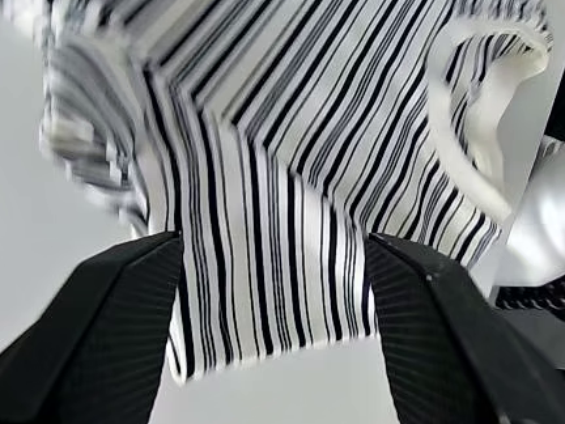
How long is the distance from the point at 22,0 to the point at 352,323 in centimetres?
20.4

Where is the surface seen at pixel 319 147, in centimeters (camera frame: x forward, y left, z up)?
(21.3, -2.0, 3.5)

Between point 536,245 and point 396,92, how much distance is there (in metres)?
0.166

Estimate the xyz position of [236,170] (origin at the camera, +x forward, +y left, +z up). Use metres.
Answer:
(0.189, 0.022, 0.019)

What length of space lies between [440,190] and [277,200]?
0.367 feet

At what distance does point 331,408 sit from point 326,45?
0.647 feet

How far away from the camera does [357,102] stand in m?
0.231

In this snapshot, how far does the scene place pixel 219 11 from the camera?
201 millimetres

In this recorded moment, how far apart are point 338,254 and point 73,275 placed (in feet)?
0.503

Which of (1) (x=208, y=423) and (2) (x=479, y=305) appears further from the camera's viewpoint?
(1) (x=208, y=423)

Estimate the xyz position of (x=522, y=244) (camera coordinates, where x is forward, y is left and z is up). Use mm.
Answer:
(304, -185, -25)

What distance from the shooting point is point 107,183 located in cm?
15.7

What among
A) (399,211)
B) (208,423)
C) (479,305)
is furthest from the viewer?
(399,211)

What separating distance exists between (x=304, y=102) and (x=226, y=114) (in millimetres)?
46

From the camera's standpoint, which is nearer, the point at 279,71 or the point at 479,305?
the point at 479,305

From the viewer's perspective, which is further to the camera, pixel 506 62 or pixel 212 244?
pixel 506 62

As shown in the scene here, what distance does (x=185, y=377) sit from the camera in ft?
0.537

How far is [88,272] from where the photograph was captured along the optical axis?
69 millimetres

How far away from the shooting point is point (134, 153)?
0.537 feet

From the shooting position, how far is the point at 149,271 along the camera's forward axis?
0.081 m

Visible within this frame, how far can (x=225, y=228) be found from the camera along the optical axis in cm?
18.2

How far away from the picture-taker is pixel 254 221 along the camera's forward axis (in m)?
0.189

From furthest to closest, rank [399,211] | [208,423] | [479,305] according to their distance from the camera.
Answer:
[399,211], [208,423], [479,305]
